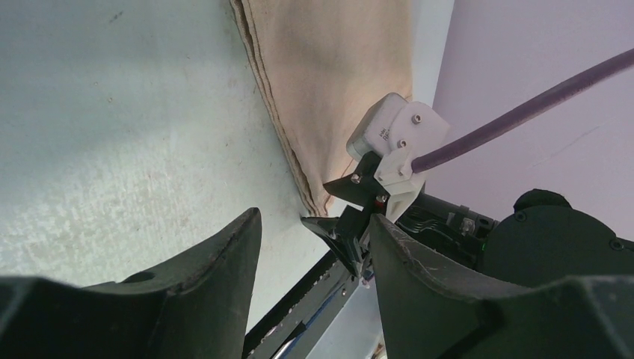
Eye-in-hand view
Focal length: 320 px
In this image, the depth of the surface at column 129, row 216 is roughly 16.3 cm.
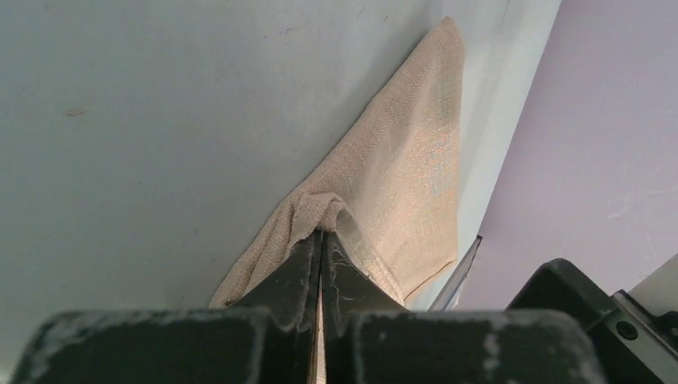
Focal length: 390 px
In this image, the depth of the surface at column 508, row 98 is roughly 40.9 cm.
